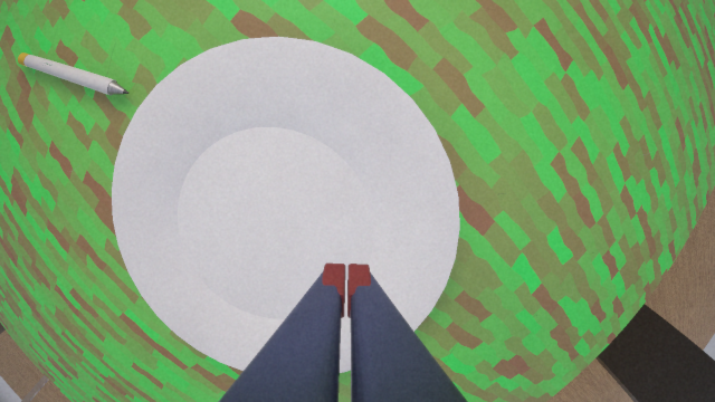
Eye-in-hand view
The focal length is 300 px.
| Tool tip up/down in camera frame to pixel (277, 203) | up |
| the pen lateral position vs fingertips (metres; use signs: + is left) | 0.16 |
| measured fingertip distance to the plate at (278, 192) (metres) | 0.06 |
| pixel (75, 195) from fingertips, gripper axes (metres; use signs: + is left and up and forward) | 0.18, 0.02, 0.05 |
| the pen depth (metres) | 0.11 |
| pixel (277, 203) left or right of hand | left |
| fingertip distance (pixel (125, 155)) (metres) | 0.13 |
